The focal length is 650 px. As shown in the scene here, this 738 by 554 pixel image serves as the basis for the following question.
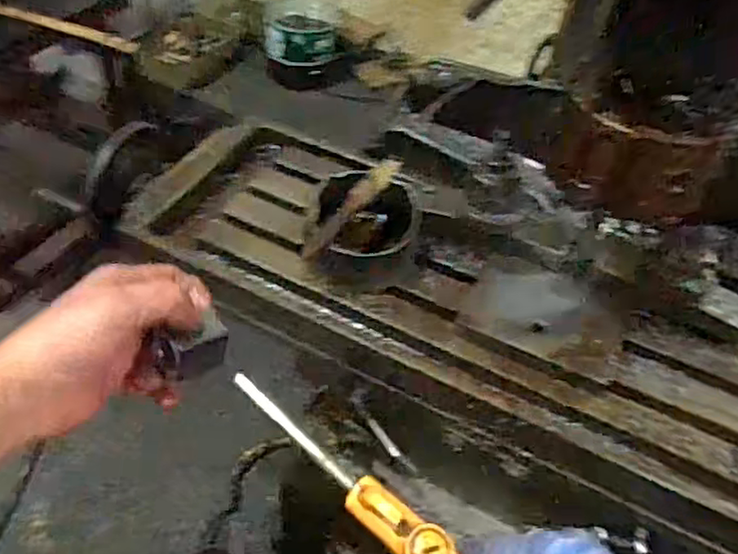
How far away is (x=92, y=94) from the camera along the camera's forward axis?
1967 mm

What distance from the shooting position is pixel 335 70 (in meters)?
1.614

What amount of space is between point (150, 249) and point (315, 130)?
43.65 inches

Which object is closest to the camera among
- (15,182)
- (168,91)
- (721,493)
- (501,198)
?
(721,493)

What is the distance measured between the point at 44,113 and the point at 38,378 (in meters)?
1.895

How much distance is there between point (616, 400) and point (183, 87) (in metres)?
1.325

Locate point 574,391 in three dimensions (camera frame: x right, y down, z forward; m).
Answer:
(0.169, 0.094, 0.554)

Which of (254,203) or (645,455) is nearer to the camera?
(645,455)

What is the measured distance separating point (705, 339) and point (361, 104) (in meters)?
1.221

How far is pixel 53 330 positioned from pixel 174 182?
428mm

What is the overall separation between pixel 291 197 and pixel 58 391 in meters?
0.432

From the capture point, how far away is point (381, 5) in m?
1.751

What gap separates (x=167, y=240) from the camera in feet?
2.060

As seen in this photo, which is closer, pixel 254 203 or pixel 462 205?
pixel 462 205

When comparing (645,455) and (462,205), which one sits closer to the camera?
(645,455)

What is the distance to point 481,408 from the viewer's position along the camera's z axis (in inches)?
21.67

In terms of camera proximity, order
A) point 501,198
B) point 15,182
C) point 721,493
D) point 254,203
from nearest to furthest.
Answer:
point 721,493, point 501,198, point 254,203, point 15,182

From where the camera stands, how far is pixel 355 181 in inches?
24.44

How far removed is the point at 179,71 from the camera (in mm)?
1552

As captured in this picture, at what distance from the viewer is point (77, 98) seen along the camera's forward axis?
1.950 m

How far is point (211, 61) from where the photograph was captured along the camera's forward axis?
62.95 inches

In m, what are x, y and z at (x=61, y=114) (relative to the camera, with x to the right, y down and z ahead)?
(-0.955, -0.504, 1.931)

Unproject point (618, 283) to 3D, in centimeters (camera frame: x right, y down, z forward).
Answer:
(22.3, 0.5, 59.9)
